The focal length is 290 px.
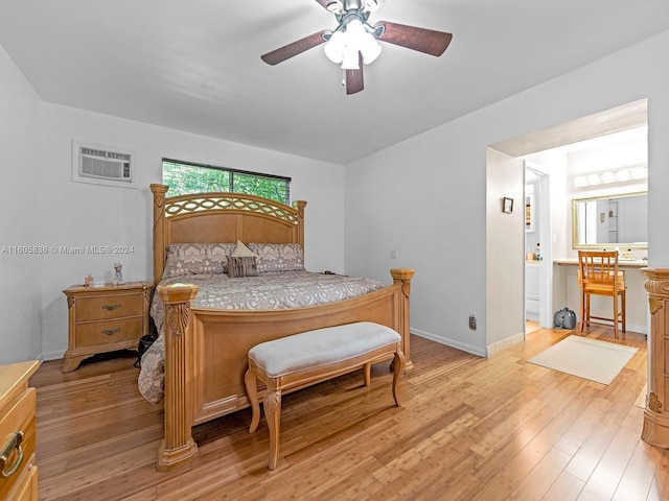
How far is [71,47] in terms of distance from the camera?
202 cm

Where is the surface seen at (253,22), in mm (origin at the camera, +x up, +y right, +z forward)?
(1417, -503, 1807)

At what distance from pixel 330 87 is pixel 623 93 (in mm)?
2150

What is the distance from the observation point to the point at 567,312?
3.79 meters

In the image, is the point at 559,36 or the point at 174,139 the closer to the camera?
the point at 559,36

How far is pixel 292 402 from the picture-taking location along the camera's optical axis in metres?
2.07

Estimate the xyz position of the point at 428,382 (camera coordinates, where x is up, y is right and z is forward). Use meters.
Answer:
(-1.07, 0.76, 2.35)

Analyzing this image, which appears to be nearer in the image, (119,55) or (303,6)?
(303,6)

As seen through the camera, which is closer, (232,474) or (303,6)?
(232,474)

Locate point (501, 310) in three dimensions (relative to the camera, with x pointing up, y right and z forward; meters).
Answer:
(-0.63, 1.76, 3.07)

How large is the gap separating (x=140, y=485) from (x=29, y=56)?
9.64 feet

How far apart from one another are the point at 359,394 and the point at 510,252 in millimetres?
2273

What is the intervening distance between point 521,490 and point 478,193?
243 centimetres

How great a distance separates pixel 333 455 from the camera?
60.6 inches

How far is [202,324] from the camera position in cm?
160

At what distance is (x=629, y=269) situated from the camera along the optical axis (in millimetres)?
3803

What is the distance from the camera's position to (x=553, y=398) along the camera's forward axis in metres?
2.12

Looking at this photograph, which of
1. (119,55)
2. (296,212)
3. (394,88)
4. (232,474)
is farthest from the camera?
(296,212)

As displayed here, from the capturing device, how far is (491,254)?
2963 millimetres

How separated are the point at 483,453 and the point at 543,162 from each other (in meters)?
3.81

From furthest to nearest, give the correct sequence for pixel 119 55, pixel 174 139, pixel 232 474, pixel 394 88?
pixel 174 139, pixel 394 88, pixel 119 55, pixel 232 474

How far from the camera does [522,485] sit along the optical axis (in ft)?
4.42

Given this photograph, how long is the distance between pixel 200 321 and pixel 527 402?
2.26 m
